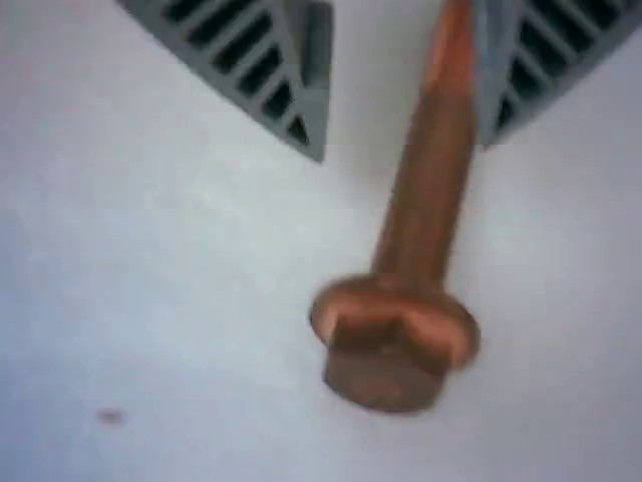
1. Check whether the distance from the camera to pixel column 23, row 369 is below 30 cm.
Yes.
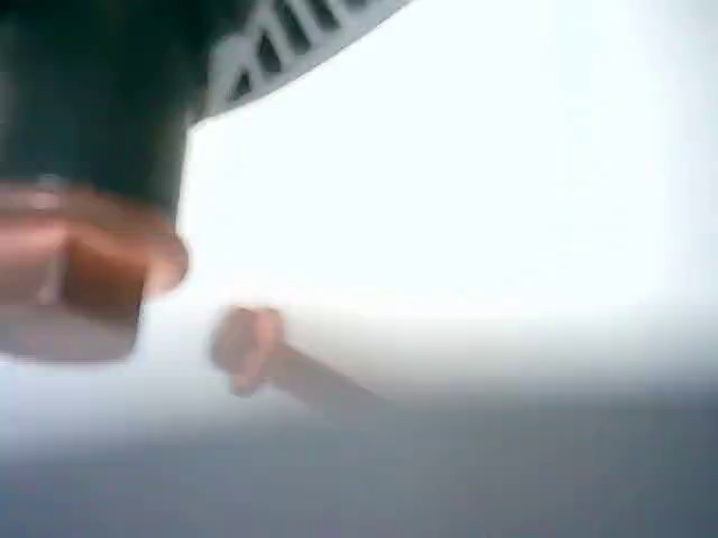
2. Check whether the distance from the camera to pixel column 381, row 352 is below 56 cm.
Yes.
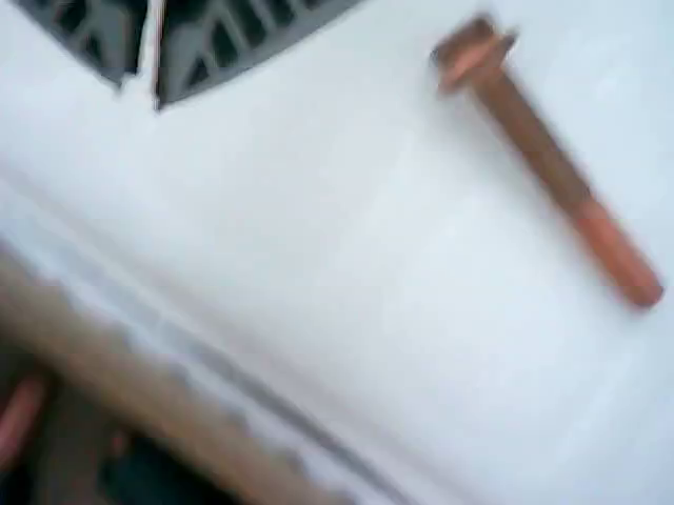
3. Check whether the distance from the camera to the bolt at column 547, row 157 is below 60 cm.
Yes.
